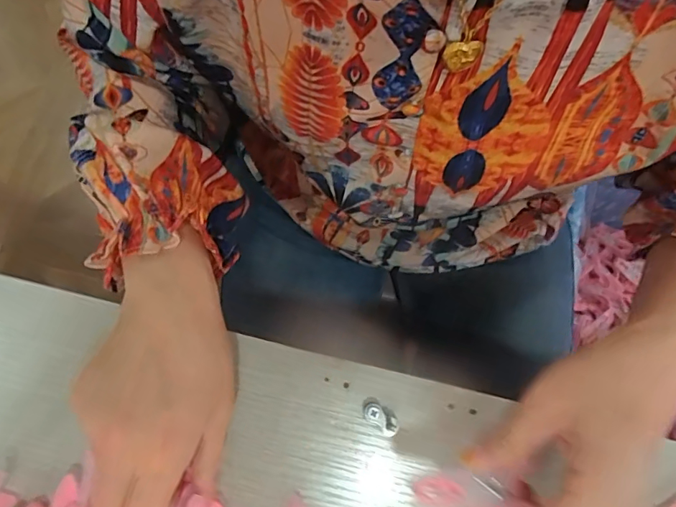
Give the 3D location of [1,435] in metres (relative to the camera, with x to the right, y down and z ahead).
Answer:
(-0.216, 0.117, 0.303)

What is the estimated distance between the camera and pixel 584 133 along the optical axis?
0.272m

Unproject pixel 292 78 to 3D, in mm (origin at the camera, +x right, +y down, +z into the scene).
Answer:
(-26, -99, 267)

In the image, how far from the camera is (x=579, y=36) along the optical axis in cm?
21.2

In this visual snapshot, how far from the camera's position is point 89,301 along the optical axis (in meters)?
0.317

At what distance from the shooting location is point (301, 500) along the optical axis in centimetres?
29.5

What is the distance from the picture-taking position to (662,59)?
0.758 feet

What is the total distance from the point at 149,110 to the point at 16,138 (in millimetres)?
1136

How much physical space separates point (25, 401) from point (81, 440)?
46 millimetres

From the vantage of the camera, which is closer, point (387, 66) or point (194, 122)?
point (387, 66)

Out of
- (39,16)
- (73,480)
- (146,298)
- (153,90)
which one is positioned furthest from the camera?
(39,16)

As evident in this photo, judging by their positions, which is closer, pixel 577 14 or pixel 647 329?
pixel 577 14

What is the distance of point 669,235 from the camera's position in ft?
1.010

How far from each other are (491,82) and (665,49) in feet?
0.268

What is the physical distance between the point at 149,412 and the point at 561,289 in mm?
452

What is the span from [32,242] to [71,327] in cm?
93.4

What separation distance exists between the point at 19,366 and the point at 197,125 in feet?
0.675

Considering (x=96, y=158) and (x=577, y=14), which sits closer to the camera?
(x=577, y=14)

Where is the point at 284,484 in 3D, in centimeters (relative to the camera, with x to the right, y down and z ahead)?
(-3.4, 14.5, 29.6)

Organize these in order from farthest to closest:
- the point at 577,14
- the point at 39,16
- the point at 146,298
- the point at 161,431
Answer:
the point at 39,16 → the point at 146,298 → the point at 161,431 → the point at 577,14

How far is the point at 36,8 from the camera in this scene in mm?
1284

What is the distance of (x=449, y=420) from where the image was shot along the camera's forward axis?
0.995 feet

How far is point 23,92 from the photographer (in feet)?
4.068
